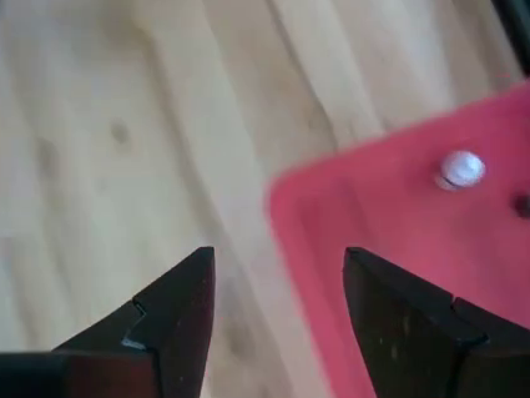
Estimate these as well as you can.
Should the operator aim the camera further left or right to push the small white-capped bottle located at (463,171) out of the frame sooner?

left

To slip past the small white-capped bottle located at (463,171) without contact, should the gripper travel along the left or right part of the frame?

left

